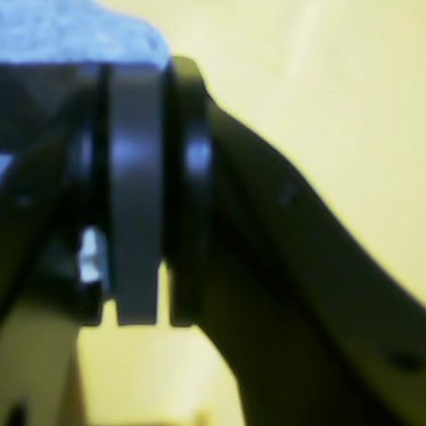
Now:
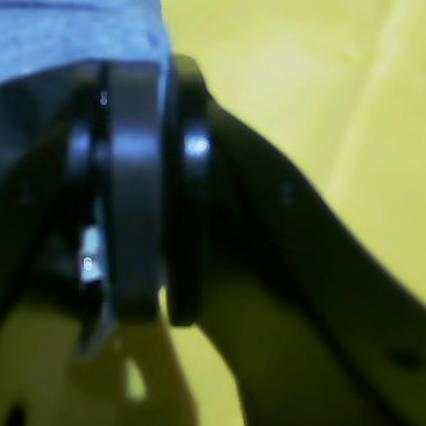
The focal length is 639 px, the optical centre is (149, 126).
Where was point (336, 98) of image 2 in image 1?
[255, 98]
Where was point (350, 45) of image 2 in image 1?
[268, 45]
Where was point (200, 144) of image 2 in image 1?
on the gripper
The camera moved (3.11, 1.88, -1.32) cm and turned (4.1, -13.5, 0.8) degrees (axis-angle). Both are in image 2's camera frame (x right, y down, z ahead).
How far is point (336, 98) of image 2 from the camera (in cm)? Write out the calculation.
In image 1: (255, 98)
Lens distortion: small
Corrected for the turn = (255, 98) rotated by (-4.1, 13.5, -0.8) degrees = (419, 141)
Disparity in x = 419 - 336 = 83 px
Pixels from centre = 419 - 149 = 270 px
Depth = (focal length × move right - pixels from centre × move ahead) / disparity = (639 × 3.11 - 270 × (-1.32)) / 83 = (1987.29 - (-356.4)) / 83 = 2343.69 / 83 = 28.2 cm
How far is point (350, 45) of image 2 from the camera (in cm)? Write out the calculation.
In image 1: (268, 45)
Lens distortion: small
Corrected for the turn = (268, 45) rotated by (-4.1, 13.5, -0.8) degrees = (432, 84)
Disparity in x = 432 - 350 = 82 px
Pixels from centre = 432 - 149 = 283 px
Depth = (focal length × move right - pixels from centre × move ahead) / disparity = (639 × 3.11 - 283 × (-1.32)) / 82 = (1987.29 - (-373.56)) / 82 = 2360.85 / 82 = 28.8 cm
